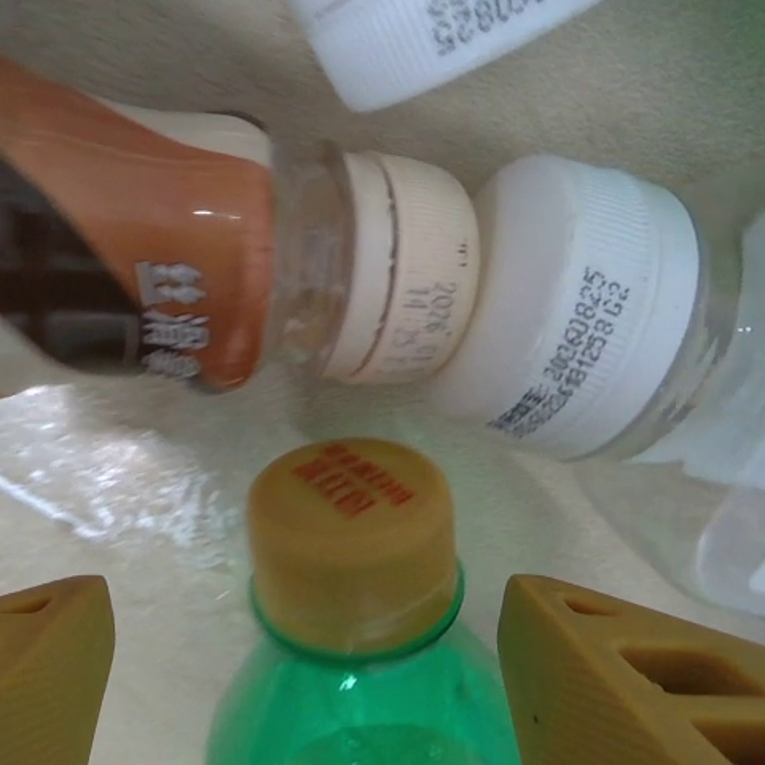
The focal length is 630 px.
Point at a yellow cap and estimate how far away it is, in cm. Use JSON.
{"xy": [354, 534], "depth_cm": 7.9}
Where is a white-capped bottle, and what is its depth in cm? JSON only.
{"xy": [577, 327], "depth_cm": 7.0}
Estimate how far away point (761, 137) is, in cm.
10.3
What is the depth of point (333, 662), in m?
0.083
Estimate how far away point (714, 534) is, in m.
0.086
